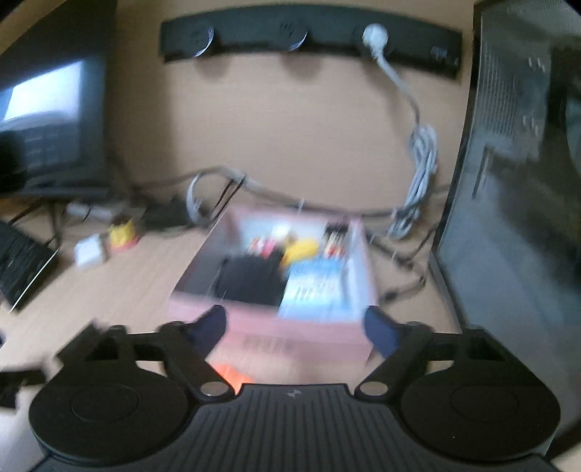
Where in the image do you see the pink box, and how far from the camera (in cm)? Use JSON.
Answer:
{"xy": [291, 341], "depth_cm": 24.2}

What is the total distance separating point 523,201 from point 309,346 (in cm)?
26.1

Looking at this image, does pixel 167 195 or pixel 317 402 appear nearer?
pixel 317 402

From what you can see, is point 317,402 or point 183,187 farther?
point 183,187

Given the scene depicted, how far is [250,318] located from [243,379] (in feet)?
0.22

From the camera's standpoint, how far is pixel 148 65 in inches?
14.64

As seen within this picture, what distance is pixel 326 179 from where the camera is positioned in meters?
0.45

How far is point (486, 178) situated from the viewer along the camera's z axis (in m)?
0.28

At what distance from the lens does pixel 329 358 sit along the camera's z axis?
252 mm

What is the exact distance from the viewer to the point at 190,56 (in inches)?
13.02

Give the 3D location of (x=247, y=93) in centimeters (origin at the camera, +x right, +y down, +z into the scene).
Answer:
(-7.8, -24.5, 38.9)

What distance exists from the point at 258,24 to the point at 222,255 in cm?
35.6

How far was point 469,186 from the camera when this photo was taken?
0.31 meters

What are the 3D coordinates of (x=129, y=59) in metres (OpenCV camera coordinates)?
(-0.324, -0.361, 0.365)

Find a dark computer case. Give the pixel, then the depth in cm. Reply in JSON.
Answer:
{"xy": [516, 218], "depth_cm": 20.5}

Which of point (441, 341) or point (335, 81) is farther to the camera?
point (335, 81)

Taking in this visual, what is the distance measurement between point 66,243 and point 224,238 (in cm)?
35.6

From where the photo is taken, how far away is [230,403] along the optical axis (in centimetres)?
5.1

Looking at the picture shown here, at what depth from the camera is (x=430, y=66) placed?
12.18 inches
